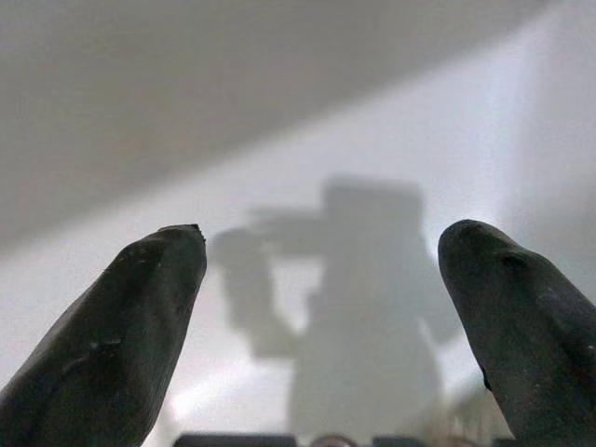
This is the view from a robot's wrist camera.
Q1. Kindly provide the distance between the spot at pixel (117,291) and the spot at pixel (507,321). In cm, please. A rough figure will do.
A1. ~7 cm

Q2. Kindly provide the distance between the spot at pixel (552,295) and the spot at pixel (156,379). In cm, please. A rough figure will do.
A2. ~8 cm

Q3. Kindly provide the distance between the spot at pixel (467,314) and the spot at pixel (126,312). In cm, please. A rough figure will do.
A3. ~7 cm

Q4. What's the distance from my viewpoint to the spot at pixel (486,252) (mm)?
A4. Depth: 85 mm.

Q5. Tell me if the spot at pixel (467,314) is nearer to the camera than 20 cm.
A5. Yes.

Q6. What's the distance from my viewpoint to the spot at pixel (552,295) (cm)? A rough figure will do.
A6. Somewhere near 7 cm.

